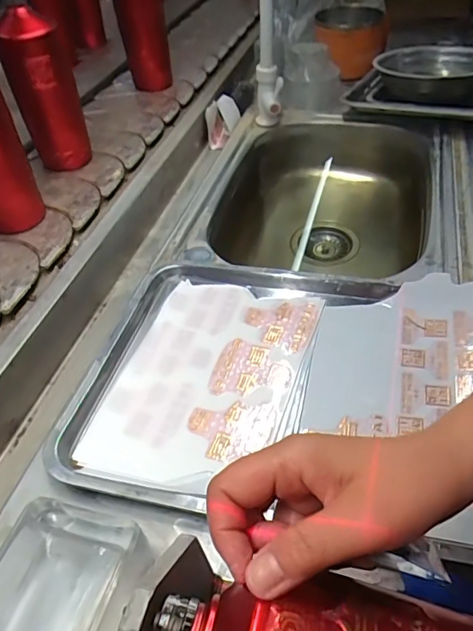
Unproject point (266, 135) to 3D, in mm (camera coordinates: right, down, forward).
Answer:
(56, -321, 884)

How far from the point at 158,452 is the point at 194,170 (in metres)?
0.594

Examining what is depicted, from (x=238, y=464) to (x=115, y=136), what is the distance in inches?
28.37

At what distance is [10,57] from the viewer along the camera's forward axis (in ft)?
2.127

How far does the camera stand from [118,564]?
316mm

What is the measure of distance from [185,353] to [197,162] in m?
0.508

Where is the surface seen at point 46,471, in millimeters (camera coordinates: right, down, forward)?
(-156, 130, 405)

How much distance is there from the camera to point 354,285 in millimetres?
532

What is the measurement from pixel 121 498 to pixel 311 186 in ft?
1.991

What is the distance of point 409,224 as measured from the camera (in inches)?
30.77

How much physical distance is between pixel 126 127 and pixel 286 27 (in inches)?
15.55

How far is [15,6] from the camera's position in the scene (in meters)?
0.629

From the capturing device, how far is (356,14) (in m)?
1.069

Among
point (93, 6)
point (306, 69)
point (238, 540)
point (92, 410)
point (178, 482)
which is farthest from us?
point (93, 6)

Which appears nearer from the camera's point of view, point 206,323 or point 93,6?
point 206,323

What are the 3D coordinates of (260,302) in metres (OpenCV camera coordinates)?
(0.028, -0.014, 0.544)

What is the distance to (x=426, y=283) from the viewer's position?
20.09 inches

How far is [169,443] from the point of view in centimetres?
42.0

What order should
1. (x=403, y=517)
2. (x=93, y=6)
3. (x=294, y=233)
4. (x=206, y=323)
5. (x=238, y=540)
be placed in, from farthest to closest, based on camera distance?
(x=93, y=6)
(x=294, y=233)
(x=206, y=323)
(x=238, y=540)
(x=403, y=517)

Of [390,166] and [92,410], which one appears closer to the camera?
[92,410]

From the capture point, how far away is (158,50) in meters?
0.910

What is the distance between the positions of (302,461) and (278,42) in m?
0.947
